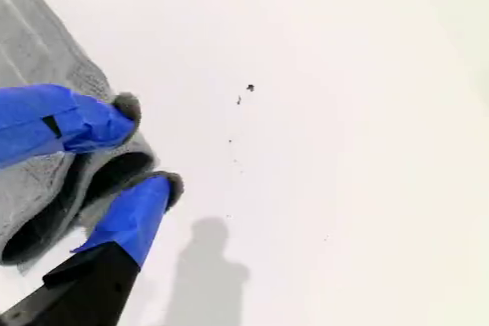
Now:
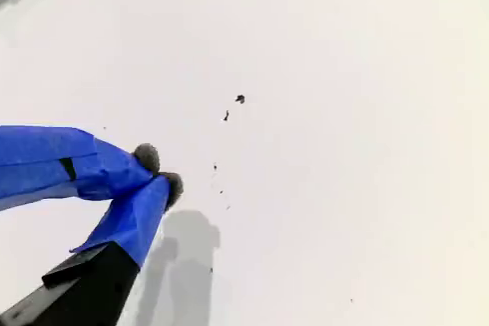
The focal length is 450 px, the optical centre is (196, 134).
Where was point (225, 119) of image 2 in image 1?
[237, 102]
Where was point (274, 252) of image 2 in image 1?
[274, 203]
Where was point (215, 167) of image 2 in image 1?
[229, 139]
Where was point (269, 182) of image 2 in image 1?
[271, 153]
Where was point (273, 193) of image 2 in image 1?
[274, 161]
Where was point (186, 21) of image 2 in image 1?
[203, 13]
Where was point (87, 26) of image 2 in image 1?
[112, 5]
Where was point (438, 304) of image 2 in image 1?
[382, 240]
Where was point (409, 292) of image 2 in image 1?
[364, 232]
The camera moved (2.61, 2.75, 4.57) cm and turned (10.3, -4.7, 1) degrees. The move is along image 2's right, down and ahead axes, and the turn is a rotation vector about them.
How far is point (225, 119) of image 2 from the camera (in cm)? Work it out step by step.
Match in image 1: (237, 102)
Lens distortion: small
With the camera's turn undone = (237, 102) rotated by (-10.3, 4.7, -1) degrees = (275, 182)
Shift in y = 182 - 119 = 63 px
Pixels from centre = 182 - 134 = 48 px
Depth = (focal length * move down - pixels from centre * move ahead) / shift = (450 * 2.75 - 48 * 4.57) / 63 = (1237.5 - 219.36) / 63 = 1018.14 / 63 = 16.2 cm
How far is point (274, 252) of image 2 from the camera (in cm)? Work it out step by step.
Match in image 1: (274, 203)
Lens distortion: small
With the camera's turn undone = (274, 203) rotated by (-10.3, 4.7, -1) degrees = (319, 289)
Shift in x = 319 - 274 = 45 px
Pixels from centre = 319 - 196 = 123 px
Depth = (focal length * move right - pixels from centre * move ahead) / shift = (450 * 2.61 - 123 * 4.57) / 45 = (1174.5 - 562.11) / 45 = 612.39 / 45 = 13.6 cm
